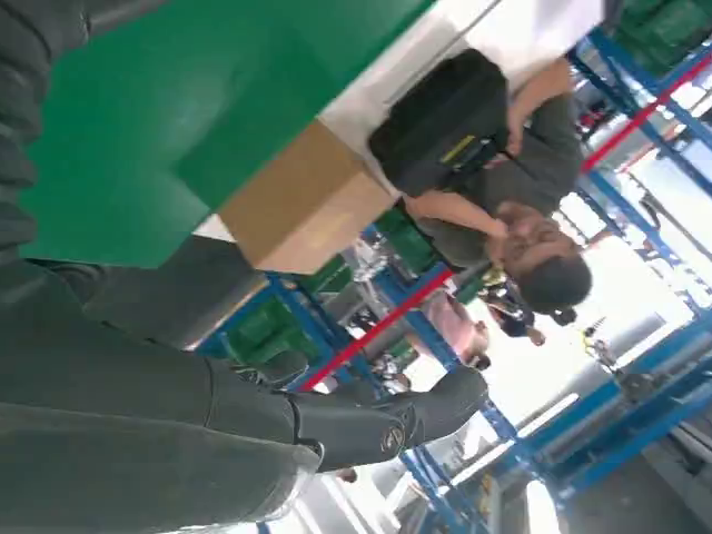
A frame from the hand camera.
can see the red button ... Nope
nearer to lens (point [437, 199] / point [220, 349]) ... Point [437, 199]
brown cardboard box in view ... Yep
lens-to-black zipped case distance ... 81 centimeters
